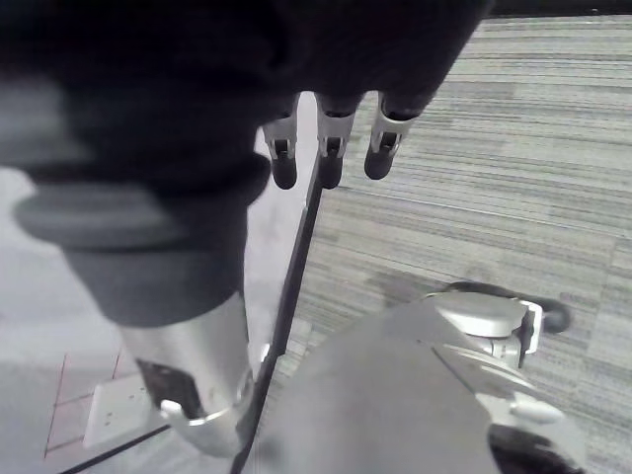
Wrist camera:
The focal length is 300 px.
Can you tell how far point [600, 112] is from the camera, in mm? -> 554
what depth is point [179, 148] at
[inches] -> 1.8
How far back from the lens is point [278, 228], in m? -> 0.636
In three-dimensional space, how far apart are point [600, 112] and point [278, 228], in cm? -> 66.0
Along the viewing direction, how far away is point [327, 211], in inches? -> 28.7
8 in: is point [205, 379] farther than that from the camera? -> No
